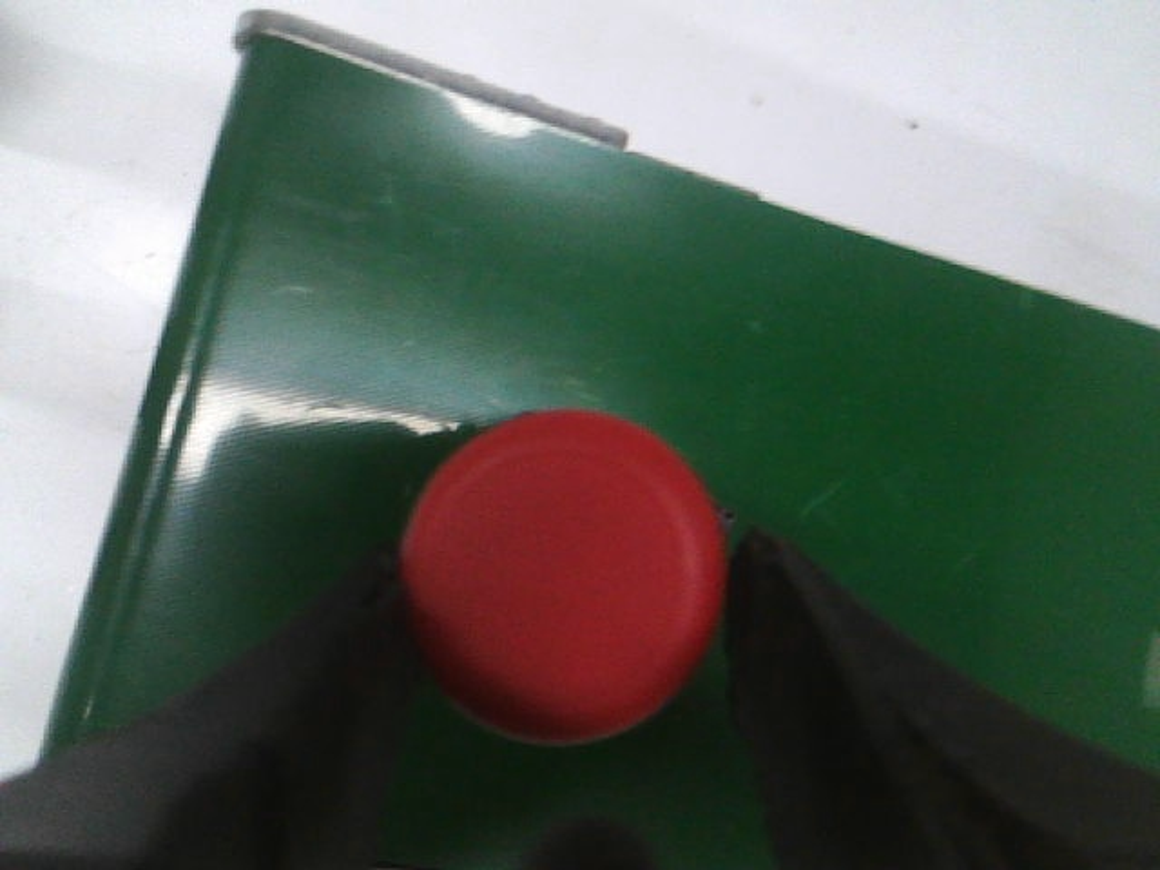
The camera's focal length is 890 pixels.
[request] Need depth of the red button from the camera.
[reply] 11.1 centimeters
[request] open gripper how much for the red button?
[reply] 4.0 centimeters
